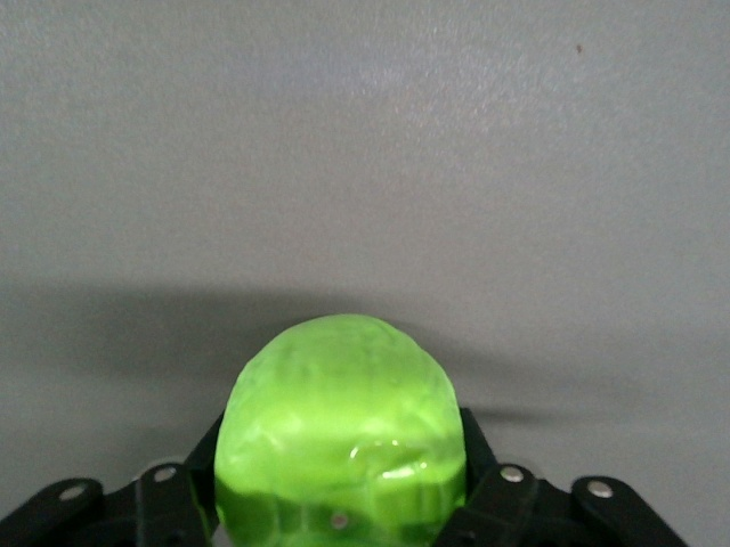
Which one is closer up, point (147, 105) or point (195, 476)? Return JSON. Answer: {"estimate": "point (195, 476)"}
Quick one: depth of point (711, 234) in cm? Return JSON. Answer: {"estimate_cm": 16.9}
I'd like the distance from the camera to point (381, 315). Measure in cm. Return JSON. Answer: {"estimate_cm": 16.8}
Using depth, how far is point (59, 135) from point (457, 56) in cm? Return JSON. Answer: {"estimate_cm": 14.3}
